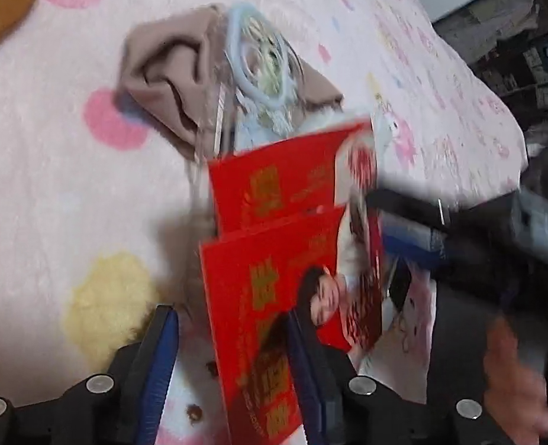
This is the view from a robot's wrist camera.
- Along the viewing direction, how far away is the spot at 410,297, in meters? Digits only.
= 0.265
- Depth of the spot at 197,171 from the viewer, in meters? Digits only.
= 0.145
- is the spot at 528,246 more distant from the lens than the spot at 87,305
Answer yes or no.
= yes
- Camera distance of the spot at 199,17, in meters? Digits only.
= 0.138
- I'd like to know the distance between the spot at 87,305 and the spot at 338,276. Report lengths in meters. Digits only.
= 0.100
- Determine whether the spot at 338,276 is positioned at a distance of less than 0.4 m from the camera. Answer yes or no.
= yes
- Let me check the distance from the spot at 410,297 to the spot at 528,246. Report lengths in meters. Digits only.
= 0.140
